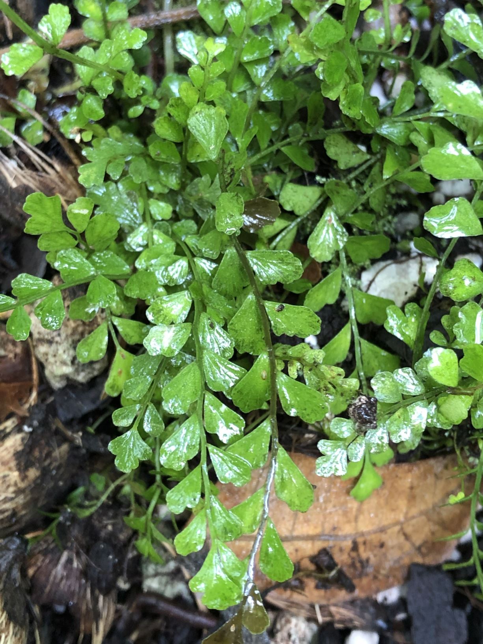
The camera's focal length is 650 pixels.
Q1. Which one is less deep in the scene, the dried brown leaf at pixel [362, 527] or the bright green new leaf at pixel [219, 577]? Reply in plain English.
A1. Weighing the dried brown leaf at pixel [362, 527] against the bright green new leaf at pixel [219, 577] for camera distance, the nearer is the bright green new leaf.

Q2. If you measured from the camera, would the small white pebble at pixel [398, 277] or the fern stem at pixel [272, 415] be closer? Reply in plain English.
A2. Comparing the small white pebble at pixel [398, 277] with the fern stem at pixel [272, 415], the nearer to the camera is the fern stem.

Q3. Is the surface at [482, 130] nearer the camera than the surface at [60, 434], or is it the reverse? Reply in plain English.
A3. Comparing the surface at [482, 130] and the surface at [60, 434], the smaller distance from the camera belongs to the surface at [482, 130].

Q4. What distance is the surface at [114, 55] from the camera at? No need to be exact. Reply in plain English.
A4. From where the picture was taken, the surface at [114, 55] is about 142 millimeters away.

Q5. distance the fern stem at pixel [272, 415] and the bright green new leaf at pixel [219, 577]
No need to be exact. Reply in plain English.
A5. The Euclidean distance from the fern stem at pixel [272, 415] to the bright green new leaf at pixel [219, 577] measures 34 millimeters.

